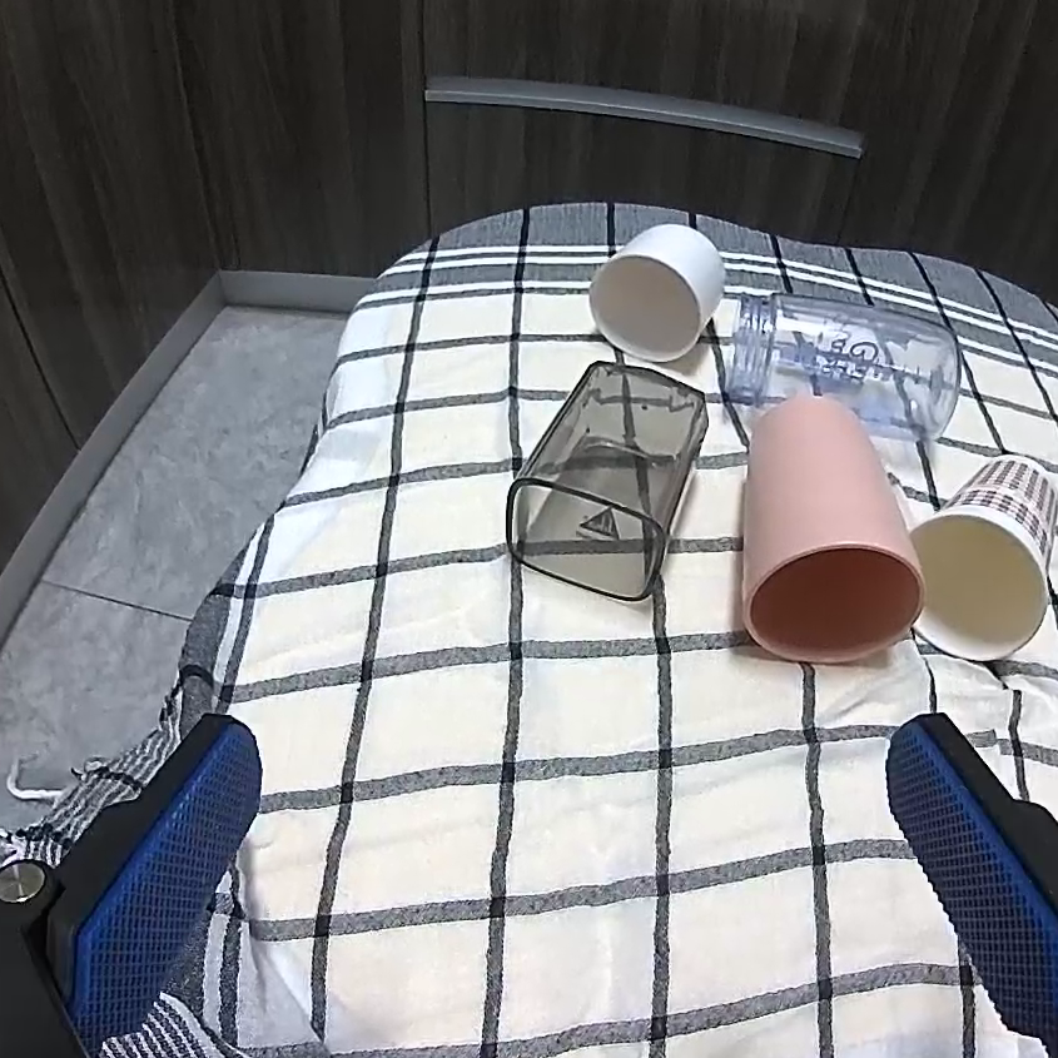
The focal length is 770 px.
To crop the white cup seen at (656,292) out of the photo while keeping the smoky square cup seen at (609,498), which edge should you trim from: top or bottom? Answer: Top.
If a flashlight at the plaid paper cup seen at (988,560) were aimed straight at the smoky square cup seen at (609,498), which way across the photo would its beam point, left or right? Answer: Left.
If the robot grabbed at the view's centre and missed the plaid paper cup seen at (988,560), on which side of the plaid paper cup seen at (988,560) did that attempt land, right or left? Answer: Left.
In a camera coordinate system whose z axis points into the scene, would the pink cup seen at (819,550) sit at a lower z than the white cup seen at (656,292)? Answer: Yes.
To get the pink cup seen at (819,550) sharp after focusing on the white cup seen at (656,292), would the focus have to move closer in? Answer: Yes.
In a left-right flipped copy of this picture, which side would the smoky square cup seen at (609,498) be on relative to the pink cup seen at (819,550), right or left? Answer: Right.
